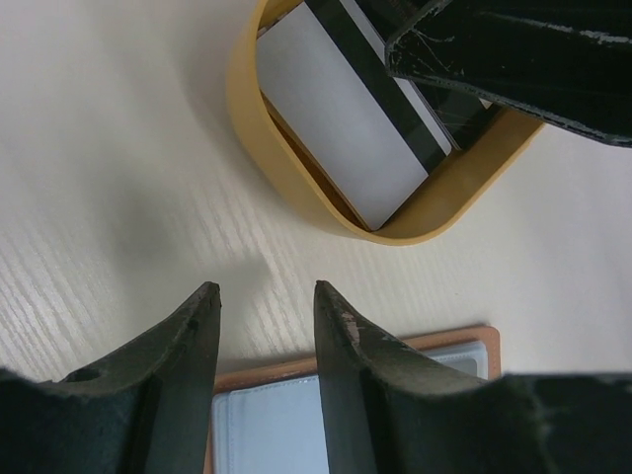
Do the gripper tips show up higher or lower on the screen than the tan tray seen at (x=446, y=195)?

lower

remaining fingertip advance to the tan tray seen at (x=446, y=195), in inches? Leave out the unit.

1.5

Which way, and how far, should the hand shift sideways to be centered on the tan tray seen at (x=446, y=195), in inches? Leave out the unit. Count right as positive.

+2.8

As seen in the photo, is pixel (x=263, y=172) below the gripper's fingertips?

no

